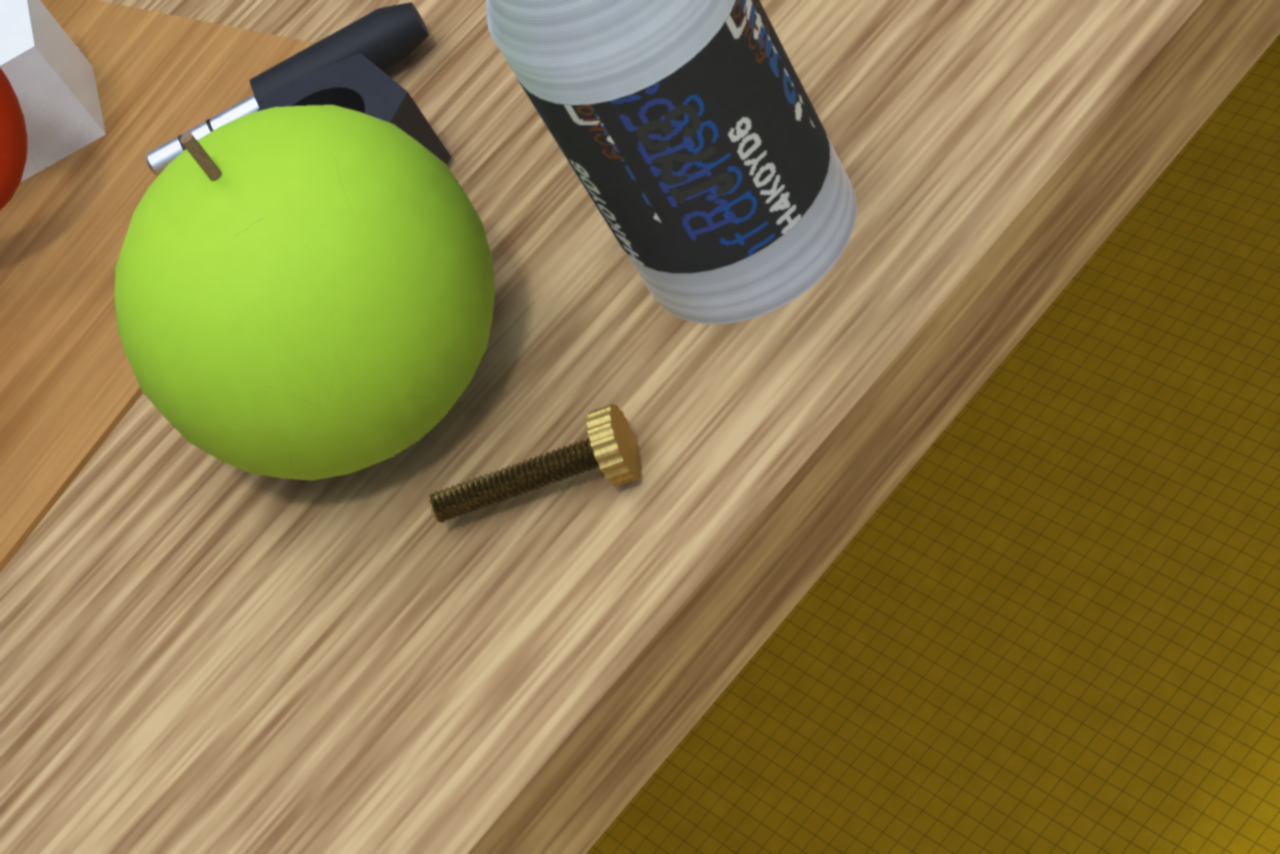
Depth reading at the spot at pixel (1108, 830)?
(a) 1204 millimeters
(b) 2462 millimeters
a
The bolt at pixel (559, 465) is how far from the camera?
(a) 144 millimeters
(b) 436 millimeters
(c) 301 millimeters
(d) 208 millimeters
b
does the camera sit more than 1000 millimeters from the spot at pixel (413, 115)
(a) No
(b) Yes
a
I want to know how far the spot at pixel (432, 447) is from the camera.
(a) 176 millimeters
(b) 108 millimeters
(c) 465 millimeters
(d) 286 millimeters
c
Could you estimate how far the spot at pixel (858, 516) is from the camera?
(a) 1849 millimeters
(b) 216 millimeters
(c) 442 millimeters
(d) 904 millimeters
c
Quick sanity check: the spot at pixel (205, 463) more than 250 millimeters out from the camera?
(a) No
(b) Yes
b
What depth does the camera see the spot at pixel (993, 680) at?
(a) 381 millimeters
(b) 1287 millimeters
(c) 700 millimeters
b
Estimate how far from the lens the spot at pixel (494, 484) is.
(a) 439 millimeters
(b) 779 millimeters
a
